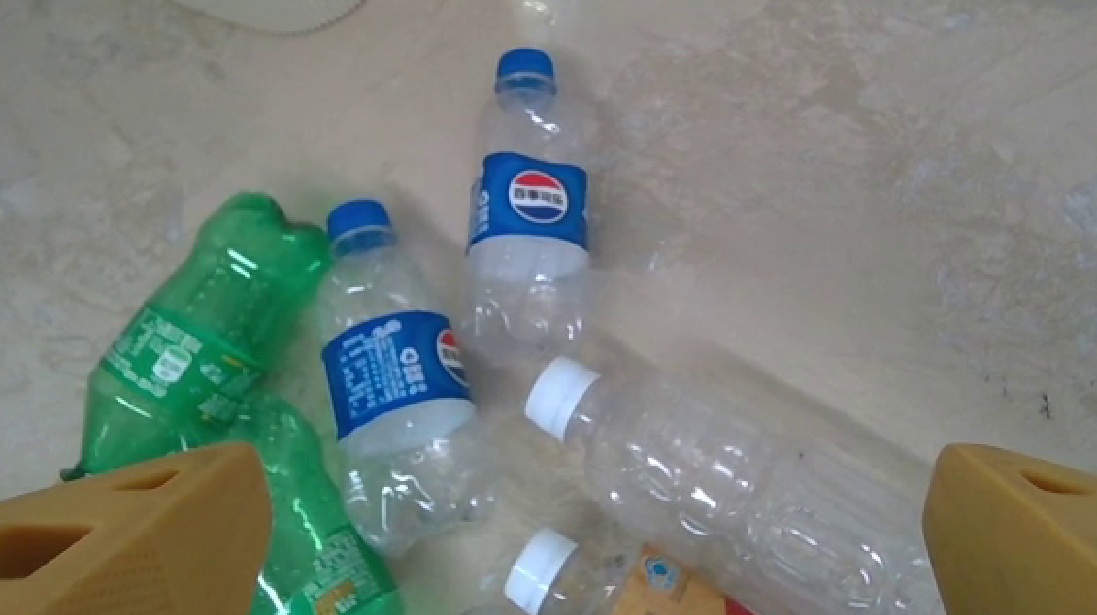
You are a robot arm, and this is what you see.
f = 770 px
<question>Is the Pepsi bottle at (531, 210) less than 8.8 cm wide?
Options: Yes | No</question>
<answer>Yes</answer>
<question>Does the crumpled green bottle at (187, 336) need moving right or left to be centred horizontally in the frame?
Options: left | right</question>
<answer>right</answer>
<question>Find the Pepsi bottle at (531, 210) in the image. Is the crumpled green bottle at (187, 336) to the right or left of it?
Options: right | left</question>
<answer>left</answer>
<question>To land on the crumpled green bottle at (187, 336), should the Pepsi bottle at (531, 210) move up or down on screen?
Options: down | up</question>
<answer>down</answer>
